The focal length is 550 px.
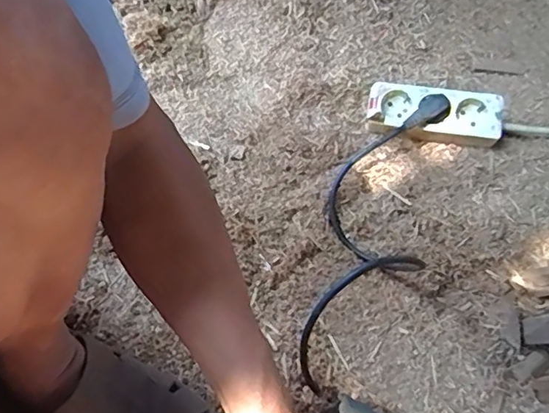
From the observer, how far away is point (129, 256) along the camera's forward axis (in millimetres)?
375

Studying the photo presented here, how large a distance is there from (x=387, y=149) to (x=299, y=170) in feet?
0.377

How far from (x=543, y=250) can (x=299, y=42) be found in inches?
15.47

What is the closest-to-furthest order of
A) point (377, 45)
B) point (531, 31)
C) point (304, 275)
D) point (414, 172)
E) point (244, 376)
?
point (244, 376) → point (304, 275) → point (414, 172) → point (377, 45) → point (531, 31)

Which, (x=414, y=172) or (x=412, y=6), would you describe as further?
(x=412, y=6)

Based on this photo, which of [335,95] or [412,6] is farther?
[412,6]

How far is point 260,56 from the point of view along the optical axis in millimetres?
744

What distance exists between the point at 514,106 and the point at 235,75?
378mm

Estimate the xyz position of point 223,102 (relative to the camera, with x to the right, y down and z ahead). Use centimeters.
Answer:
(-6.7, -13.6, 71.9)

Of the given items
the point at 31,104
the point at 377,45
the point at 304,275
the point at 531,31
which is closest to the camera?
the point at 31,104

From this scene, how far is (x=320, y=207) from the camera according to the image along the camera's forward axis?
636 mm

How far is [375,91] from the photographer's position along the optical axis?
690 mm

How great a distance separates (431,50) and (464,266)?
12.76 inches

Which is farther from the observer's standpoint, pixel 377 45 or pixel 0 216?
pixel 377 45

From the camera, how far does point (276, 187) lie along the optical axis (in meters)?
0.653

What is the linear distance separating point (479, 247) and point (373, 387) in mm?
211

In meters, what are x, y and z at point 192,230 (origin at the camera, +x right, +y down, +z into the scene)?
(-0.054, 0.016, 0.357)

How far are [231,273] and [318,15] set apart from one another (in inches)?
19.01

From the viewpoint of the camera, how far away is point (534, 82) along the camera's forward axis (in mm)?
781

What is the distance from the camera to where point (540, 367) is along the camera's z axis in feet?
1.775

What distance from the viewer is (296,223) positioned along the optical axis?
2.070 ft

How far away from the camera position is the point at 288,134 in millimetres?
686

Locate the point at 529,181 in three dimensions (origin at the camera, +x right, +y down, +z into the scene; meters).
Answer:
(0.309, -0.030, 0.674)
